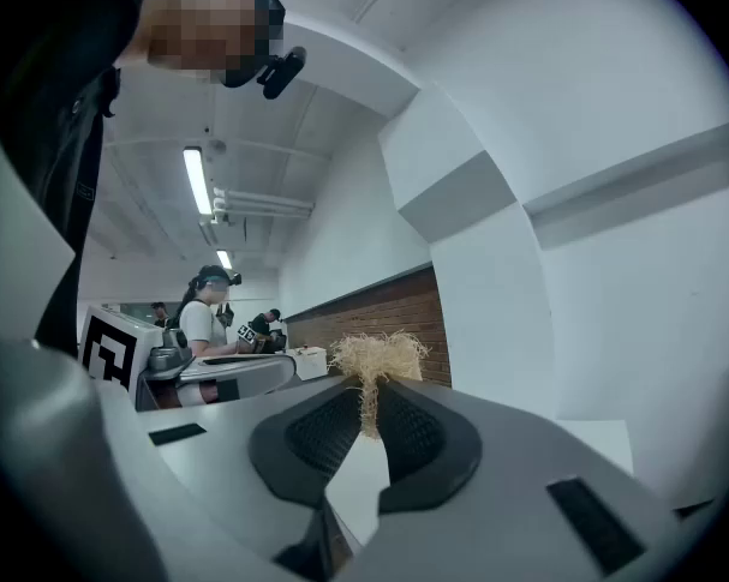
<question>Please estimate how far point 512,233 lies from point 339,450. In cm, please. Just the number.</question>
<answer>65.7</answer>
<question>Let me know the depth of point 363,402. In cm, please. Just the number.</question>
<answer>10.4</answer>
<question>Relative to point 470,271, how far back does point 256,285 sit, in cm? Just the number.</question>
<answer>407.1</answer>
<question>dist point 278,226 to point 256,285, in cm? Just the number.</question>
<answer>236.4</answer>
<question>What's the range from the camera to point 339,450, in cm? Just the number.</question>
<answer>7.9</answer>
